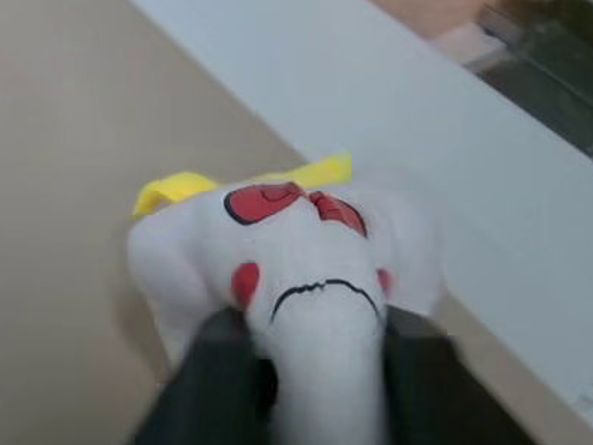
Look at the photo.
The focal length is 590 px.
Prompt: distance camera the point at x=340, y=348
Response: 2.9 inches

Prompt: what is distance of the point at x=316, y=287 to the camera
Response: 3.2 inches

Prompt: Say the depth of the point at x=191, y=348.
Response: 2.9 inches

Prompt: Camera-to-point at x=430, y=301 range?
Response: 4.5 inches

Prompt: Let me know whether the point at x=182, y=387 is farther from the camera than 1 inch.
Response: Yep

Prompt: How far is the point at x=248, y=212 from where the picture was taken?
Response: 3.8 inches

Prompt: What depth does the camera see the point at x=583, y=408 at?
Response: 5.3 inches

